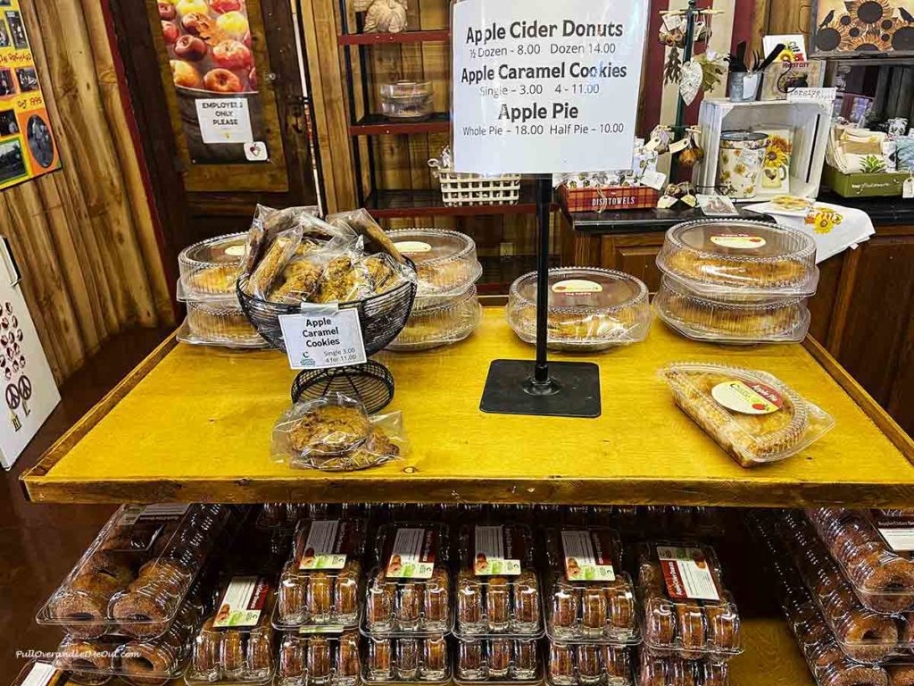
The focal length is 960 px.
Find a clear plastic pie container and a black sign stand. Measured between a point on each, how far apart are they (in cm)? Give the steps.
Clear plastic pie container: pixel (739, 259), depth ≈ 165.2 cm
Black sign stand: pixel (542, 374), depth ≈ 153.1 cm
Offset in the image plane ≈ 40.1 cm
Depth offset = 165.2 − 153.1 = 12.1 cm
Total distance = √(offset in the image plane² + depth offset²) = √(40.1² + 12.1²) = 41.9 cm
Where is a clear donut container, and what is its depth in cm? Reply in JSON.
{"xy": [137, 572], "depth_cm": 159.4}
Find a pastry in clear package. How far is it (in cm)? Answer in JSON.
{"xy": [747, 411], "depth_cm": 137.7}
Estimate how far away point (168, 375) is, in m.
1.612
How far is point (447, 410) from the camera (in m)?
1.478
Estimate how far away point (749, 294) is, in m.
1.616
